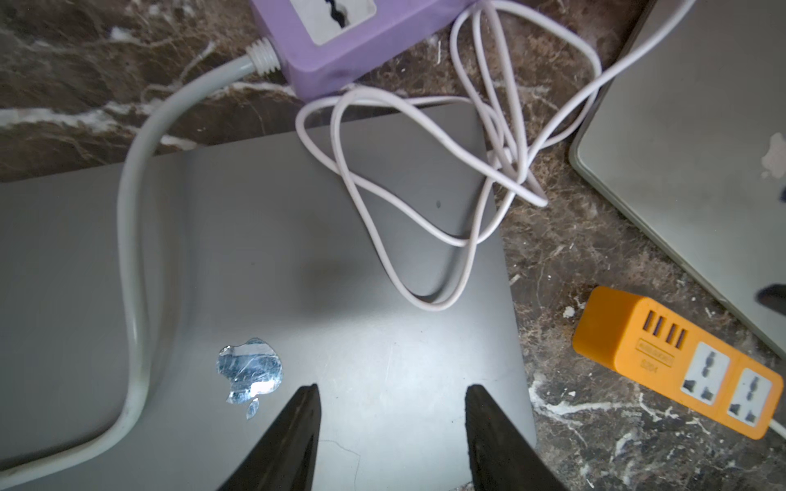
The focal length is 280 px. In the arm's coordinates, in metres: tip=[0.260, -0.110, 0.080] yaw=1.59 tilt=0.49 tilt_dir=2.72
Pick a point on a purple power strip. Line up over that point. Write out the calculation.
Purple power strip: pixel (320, 68)
Where the gripper would land: (366, 339)
Gap right in the picture ≈ -0.023 m
Gap up in the picture ≈ 0.124 m
Picture right, in the arm's axes = (cos(yaw), sin(yaw)) = (cos(1.59), sin(1.59)) = (-0.019, 1.000)
Picture up, in the arm's axes = (-sin(yaw), cos(yaw)) = (-1.000, -0.019)
Move = gap right × picture right + gap up × picture up = -0.023 × (-0.019, 1.000) + 0.124 × (-1.000, -0.019) = (-0.124, -0.025) m
Goal = tip + move = (0.260, -0.110) + (-0.124, -0.025) = (0.136, -0.135) m
Length of the move = √((-0.124)² + (-0.025)²) = 0.126 m
Lined up before the move (within 0.02 m)? 0.126 ≥ 0.02, so no
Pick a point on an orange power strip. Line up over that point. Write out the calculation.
Orange power strip: pixel (631, 334)
Where the gripper would land: (366, 339)
Gap right in the picture ≈ 0.163 m
Gap up in the picture ≈ -0.005 m
Picture right, in the arm's axes = (cos(yaw), sin(yaw)) = (cos(1.59), sin(1.59)) = (-0.019, 1.000)
Picture up, in the arm's axes = (-sin(yaw), cos(yaw)) = (-1.000, -0.019)
Move = gap right × picture right + gap up × picture up = 0.163 × (-0.019, 1.000) + (-0.005) × (-1.000, -0.019) = (0.002, 0.163) m
Goal = tip + move = (0.260, -0.110) + (0.002, 0.163) = (0.262, 0.053) m
Length of the move = √(0.002² + 0.163²) = 0.163 m
Lined up before the move (within 0.02 m)? 0.163 ≥ 0.02, so no
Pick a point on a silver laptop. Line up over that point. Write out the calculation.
Silver laptop: pixel (678, 149)
Where the gripper would land: (366, 339)
Gap right in the picture ≈ 0.219 m
Gap up in the picture ≈ 0.109 m
Picture right, in the arm's axes = (cos(yaw), sin(yaw)) = (cos(1.59), sin(1.59)) = (-0.019, 1.000)
Picture up, in the arm's axes = (-sin(yaw), cos(yaw)) = (-1.000, -0.019)
Move = gap right × picture right + gap up × picture up = 0.219 × (-0.019, 1.000) + 0.109 × (-1.000, -0.019) = (-0.113, 0.217) m
Goal = tip + move = (0.260, -0.110) + (-0.113, 0.217) = (0.147, 0.107) m
Length of the move = √((-0.113)² + 0.217²) = 0.245 m
Lined up before the move (within 0.02 m)? 0.245 ≥ 0.02, so no
